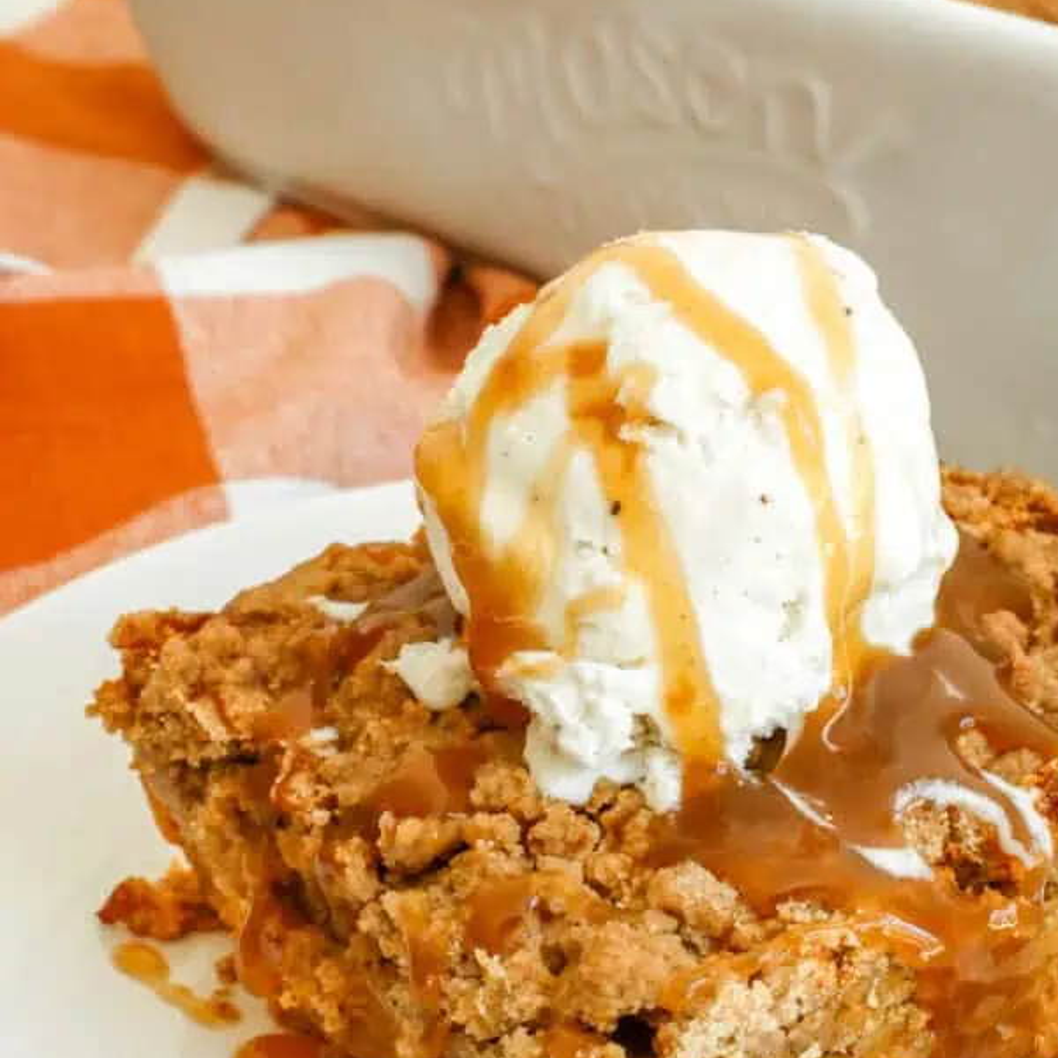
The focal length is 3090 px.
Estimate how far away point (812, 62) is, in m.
0.364
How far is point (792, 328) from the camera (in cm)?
28.2
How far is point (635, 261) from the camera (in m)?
0.282
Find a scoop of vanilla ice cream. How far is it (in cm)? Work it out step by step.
Location: (702, 491)
Edge pixels: (579, 799), (794, 237)
Size in pixels = sqrt((794 - 579)^2 + (799 - 237)^2) = 602 px
Physical size ≈ 5.5 cm
Distance = focal length * physical size / size in pixels = 3090 * 5.5 / 602 = 28.2 cm
